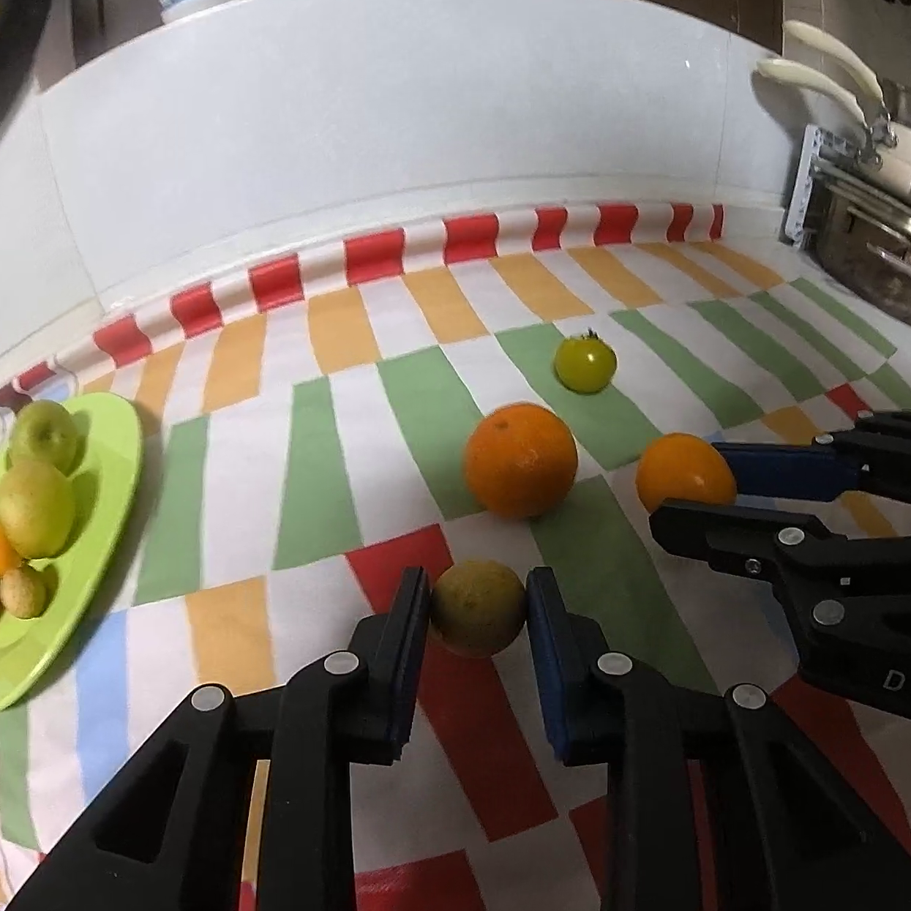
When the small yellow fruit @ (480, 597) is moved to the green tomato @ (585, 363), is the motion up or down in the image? up
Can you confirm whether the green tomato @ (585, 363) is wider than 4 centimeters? no
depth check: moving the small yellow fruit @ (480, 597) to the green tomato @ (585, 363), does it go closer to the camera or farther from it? farther
